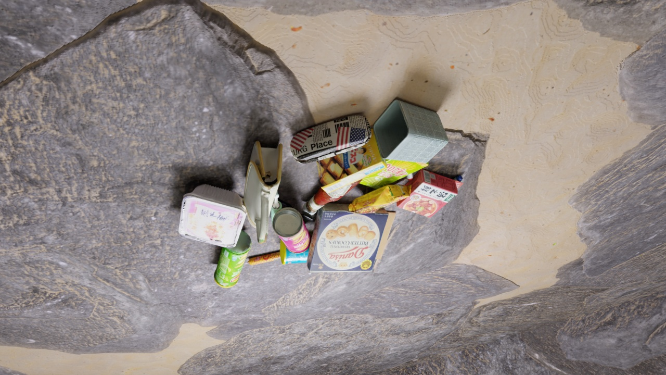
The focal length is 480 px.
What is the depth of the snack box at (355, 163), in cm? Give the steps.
Edges: (320, 181), (378, 149)
Real span across the view ≈ 13.7 cm
Span in the image = √((378 - 320)² + (181 - 149)²) = 66 px
Distance from the camera = focal length · real span / span in the image = 480 · 13.7 / 66 = 99.6 cm
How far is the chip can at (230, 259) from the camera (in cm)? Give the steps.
Edges: (243, 230), (221, 287)
Real span across the view ≈ 16.2 cm
Span in the image = √((243 - 221)² + (287 - 230)²) = 61 px
Distance from the camera = focal length · real span / span in the image = 480 · 16.2 / 61 = 127.5 cm
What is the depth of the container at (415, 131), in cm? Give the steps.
Edges: (373, 130), (445, 130)
Real span across the view ≈ 14.1 cm
Span in the image = 445 - 373 = 72 px
Distance from the camera = focal length · real span / span in the image = 480 · 14.1 / 72 = 94.0 cm
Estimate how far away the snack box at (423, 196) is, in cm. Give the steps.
Edges: (408, 182), (454, 197)
Real span across the view ≈ 11.8 cm
Span in the image = √((454 - 408)² + (197 - 182)²) = 48 px
Distance from the camera = focal length · real span / span in the image = 480 · 11.8 / 48 = 118.0 cm
